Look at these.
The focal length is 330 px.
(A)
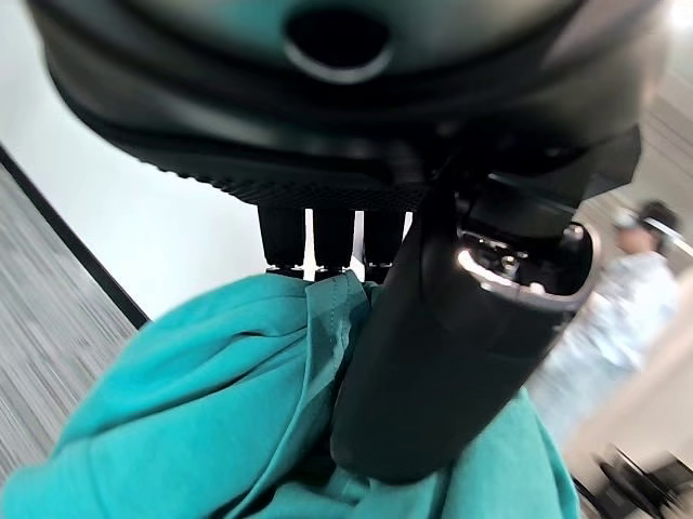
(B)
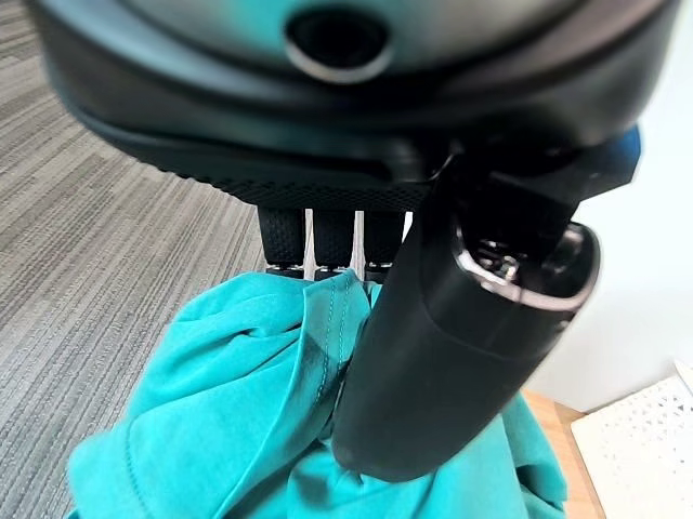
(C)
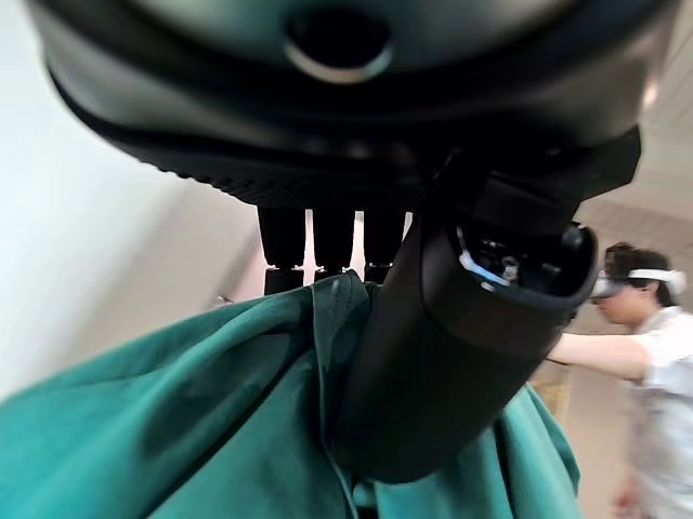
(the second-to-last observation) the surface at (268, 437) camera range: 8.4cm.
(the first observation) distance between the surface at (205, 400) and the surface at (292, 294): 3.5cm.
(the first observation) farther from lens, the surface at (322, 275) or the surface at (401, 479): The surface at (322, 275).
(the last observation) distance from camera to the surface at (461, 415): 6.2cm.
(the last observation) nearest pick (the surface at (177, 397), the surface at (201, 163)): The surface at (201, 163).
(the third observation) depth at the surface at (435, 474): 8.7cm.
